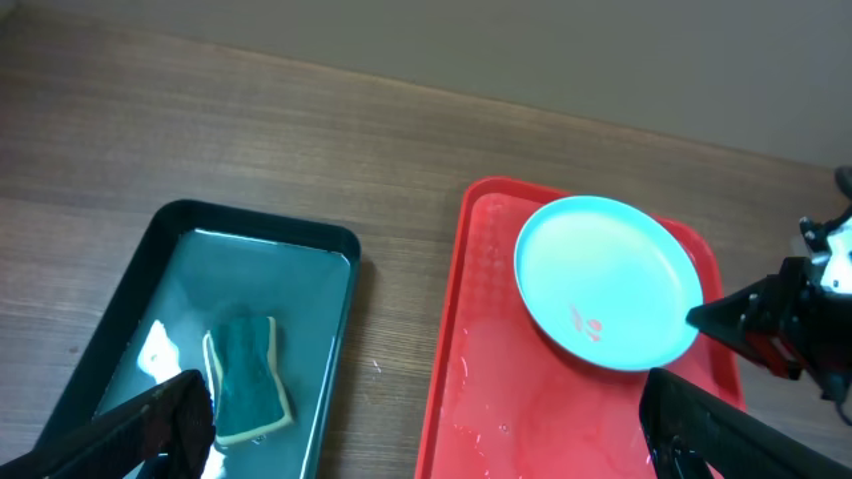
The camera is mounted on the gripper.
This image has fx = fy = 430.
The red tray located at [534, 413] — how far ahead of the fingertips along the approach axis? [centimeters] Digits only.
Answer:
20.6
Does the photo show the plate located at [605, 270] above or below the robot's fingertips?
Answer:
above
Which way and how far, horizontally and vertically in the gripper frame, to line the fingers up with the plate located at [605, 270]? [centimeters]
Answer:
19.0 right, then 15.9 down
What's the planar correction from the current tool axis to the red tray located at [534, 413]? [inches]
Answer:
3.8 right, then 9.2 down
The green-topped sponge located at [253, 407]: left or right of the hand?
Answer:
left
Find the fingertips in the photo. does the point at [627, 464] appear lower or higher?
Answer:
lower
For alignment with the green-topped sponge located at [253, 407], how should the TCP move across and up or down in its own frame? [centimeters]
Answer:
13.0 left, then 18.4 down
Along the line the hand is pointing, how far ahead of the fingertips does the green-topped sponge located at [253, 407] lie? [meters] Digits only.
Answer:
0.164
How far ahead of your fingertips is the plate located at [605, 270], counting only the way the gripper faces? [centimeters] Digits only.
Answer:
32.9
